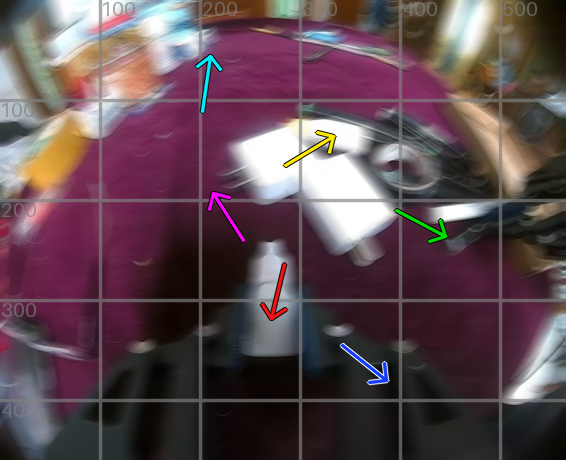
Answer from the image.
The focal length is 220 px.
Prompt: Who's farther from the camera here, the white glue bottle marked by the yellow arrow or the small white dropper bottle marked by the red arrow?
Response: the white glue bottle

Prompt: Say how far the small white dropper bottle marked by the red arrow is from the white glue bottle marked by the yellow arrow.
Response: about 140 millimetres

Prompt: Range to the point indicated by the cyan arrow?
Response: about 267 millimetres

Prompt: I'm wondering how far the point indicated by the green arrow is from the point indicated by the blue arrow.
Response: about 150 millimetres

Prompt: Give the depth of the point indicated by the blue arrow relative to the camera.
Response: about 59 millimetres

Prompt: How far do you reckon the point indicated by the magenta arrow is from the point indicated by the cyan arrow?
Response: about 297 millimetres

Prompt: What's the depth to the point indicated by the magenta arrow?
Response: about 154 millimetres

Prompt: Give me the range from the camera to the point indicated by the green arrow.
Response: about 147 millimetres

